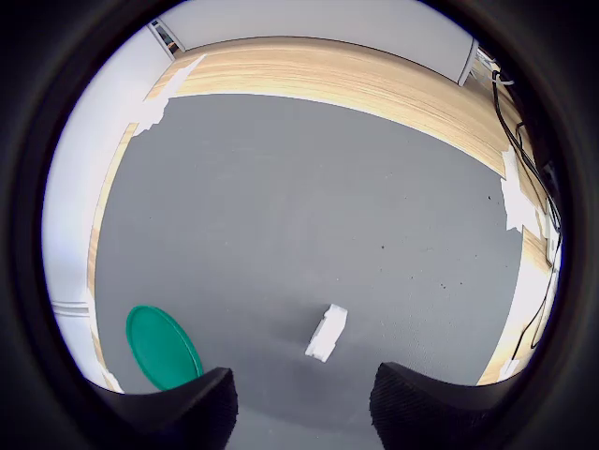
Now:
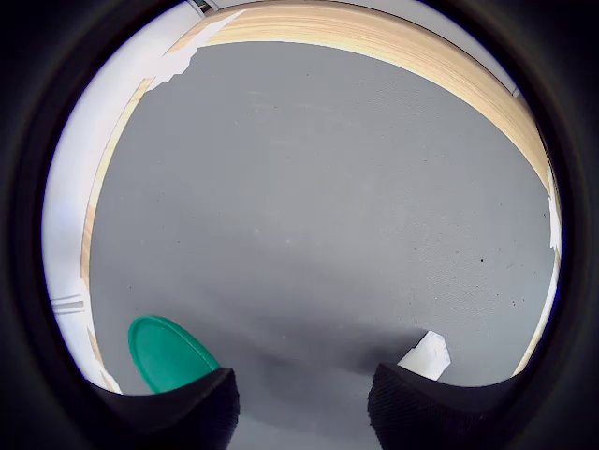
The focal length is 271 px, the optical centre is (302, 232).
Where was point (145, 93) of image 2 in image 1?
[132, 137]
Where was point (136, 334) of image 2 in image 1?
[132, 321]
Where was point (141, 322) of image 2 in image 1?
[137, 311]
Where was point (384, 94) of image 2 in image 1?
[296, 131]
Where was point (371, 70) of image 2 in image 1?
[289, 112]
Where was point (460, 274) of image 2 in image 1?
[361, 261]
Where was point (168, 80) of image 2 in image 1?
[148, 128]
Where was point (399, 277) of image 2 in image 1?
[304, 264]
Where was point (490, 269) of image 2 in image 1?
[397, 256]
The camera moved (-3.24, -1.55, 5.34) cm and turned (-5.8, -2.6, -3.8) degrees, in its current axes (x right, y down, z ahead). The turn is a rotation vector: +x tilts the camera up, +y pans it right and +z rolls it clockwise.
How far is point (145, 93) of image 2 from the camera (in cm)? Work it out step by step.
Same point in image 1: (132, 137)
Lens distortion: too large to triangulate
Estimated depth ≈ 13.8 cm
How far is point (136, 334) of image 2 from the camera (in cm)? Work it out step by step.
Same point in image 1: (132, 321)
Lens distortion: too large to triangulate
Estimated depth ≈ 12.1 cm
